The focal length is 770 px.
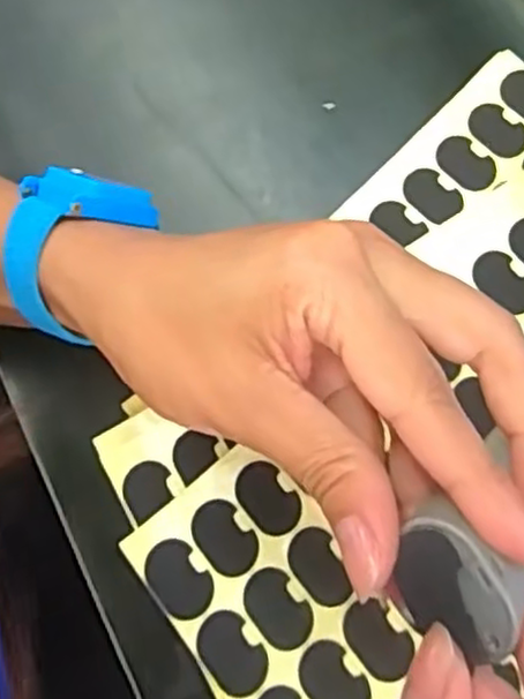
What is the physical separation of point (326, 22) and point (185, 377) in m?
0.247

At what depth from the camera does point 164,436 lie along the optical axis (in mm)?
335

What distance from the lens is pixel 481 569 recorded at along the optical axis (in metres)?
0.178

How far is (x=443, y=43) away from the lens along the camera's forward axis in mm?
351

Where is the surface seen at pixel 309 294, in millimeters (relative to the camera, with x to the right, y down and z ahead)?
(11, -14, 181)

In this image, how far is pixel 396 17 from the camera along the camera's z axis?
36.3cm

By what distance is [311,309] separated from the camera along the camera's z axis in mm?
182

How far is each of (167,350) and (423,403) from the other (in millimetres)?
66

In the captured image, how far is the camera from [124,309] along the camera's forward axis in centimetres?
21.3

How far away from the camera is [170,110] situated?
0.369 meters

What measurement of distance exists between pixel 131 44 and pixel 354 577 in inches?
11.76

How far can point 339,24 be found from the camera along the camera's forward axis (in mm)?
368

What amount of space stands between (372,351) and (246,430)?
0.038 meters

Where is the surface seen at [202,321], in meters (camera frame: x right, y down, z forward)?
(-0.014, -0.008, 0.197)

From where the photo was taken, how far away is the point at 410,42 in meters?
0.358

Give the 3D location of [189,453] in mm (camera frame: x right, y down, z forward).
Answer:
(-28, 39, 334)
